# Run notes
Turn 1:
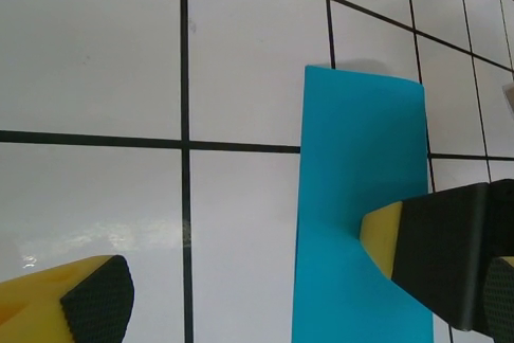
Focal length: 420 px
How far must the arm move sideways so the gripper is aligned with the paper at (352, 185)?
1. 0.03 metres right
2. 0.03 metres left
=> 1.
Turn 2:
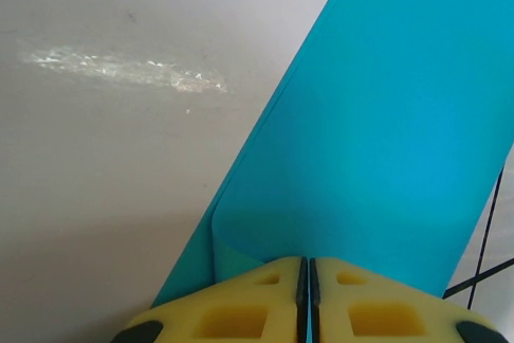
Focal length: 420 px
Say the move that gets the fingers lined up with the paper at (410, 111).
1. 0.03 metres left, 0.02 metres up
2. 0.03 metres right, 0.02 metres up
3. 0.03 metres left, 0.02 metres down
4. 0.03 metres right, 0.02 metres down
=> 2.
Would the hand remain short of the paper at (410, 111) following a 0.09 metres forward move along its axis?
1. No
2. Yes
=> 1.
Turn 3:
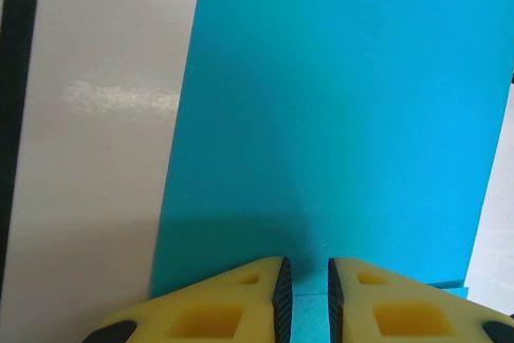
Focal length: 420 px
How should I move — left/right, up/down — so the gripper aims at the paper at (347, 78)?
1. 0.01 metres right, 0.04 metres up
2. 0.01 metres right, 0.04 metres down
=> 1.
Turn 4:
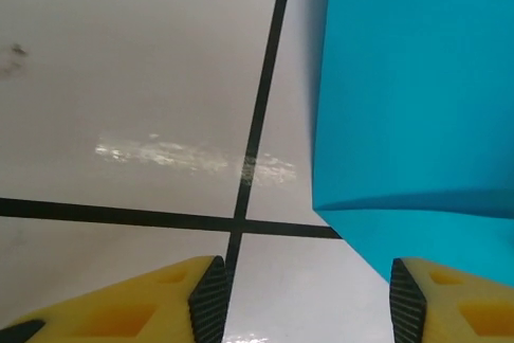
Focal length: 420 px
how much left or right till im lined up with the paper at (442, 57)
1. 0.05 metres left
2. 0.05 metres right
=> 2.
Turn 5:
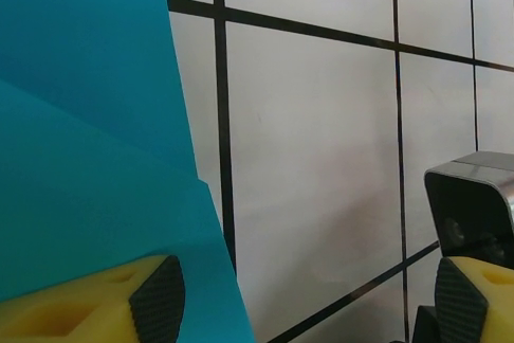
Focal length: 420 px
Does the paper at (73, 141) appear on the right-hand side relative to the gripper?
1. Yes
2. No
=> 2.
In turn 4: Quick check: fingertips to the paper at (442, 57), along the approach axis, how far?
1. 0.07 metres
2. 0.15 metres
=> 1.
